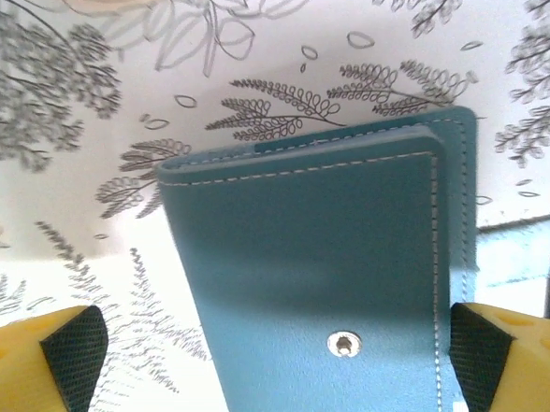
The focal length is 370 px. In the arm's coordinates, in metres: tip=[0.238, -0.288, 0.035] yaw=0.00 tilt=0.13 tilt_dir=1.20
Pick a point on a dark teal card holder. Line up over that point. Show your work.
Dark teal card holder: pixel (320, 262)
Going straight down, the gripper lands at: (273, 320)
Gap right in the picture ≈ 0.011 m
Gap up in the picture ≈ 0.017 m
Picture right, in the arm's axes = (cos(yaw), sin(yaw)) = (cos(0.00), sin(0.00)) = (1.000, 0.000)
Picture up, in the arm's axes = (-sin(yaw), cos(yaw)) = (0.000, 1.000)
Move = gap right × picture right + gap up × picture up = 0.011 × (1.000, 0.000) + 0.017 × (0.000, 1.000) = (0.011, 0.017) m
New position = tip + move = (0.238, -0.288) + (0.011, 0.017) = (0.249, -0.271) m
Length of the move = √(0.011² + 0.017²) = 0.02025 m
Already lined up (within 0.02 m)? 0.02025 ≥ 0.02, so no
